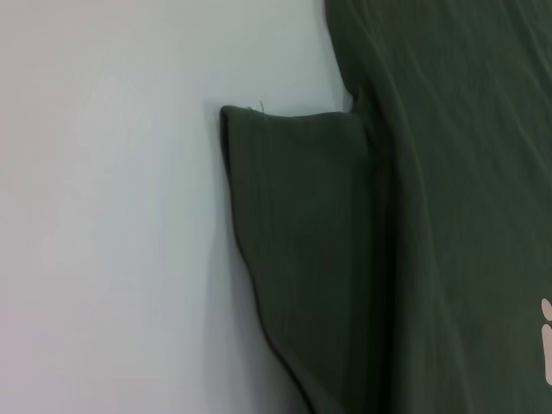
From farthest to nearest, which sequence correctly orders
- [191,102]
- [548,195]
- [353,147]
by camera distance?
1. [548,195]
2. [353,147]
3. [191,102]

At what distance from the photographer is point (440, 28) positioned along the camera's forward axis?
36.4 cm

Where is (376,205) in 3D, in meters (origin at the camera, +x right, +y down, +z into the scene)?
(0.050, -0.002, 0.249)

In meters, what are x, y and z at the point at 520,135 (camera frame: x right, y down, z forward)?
(0.179, -0.054, 0.379)

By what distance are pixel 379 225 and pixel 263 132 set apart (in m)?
0.071

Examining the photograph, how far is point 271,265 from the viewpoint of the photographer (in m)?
0.204

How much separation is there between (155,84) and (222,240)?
0.217ft

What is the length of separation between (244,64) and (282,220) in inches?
2.99

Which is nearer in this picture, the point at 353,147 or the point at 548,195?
the point at 353,147

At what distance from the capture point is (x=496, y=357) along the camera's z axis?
0.272 m

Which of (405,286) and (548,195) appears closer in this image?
(405,286)

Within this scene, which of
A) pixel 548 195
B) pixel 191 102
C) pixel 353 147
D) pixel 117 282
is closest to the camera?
pixel 117 282

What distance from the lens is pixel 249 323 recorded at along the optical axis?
0.631 feet

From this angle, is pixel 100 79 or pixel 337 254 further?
pixel 337 254

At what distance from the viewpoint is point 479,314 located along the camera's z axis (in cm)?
27.6

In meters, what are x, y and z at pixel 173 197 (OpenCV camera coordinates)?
(-0.035, -0.005, 0.192)

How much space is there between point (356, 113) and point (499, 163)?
13.4 centimetres

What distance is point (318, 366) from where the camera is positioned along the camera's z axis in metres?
0.201

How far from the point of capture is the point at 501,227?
0.320 m

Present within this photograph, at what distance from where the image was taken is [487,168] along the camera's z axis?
335 millimetres

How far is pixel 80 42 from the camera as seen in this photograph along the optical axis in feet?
0.627

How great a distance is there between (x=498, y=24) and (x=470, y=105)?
0.127 metres

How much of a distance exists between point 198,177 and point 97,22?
69 mm
